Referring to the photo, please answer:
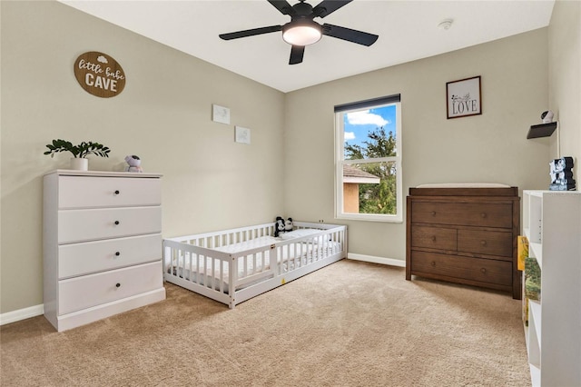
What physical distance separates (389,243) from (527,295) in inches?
86.5

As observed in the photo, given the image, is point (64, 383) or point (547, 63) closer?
point (64, 383)

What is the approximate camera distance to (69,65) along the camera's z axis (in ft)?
7.95

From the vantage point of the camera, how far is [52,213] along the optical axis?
2113 mm

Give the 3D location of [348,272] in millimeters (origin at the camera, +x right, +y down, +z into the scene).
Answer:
(663, 903, 3373)

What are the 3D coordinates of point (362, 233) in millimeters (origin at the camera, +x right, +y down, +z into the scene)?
(964, 539, 3916)

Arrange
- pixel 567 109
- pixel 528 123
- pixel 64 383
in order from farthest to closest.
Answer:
pixel 528 123 > pixel 567 109 > pixel 64 383

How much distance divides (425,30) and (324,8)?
55.0 inches

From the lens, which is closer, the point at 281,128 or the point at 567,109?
the point at 567,109

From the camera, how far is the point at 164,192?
3059 millimetres

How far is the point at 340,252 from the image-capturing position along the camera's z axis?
394 cm

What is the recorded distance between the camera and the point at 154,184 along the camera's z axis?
2.51m

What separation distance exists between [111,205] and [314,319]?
5.82 ft

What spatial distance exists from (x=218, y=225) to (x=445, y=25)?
3.13 meters

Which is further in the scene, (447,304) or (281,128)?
(281,128)

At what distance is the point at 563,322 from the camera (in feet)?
3.85

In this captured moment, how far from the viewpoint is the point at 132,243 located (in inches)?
93.7

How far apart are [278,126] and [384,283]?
2.72 metres

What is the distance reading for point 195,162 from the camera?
11.0 feet

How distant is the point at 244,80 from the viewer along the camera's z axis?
12.9 feet

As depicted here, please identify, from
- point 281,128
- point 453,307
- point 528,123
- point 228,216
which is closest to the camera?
point 453,307

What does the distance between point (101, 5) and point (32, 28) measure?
0.53 m

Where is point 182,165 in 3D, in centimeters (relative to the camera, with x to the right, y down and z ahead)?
(-118, -30, 322)
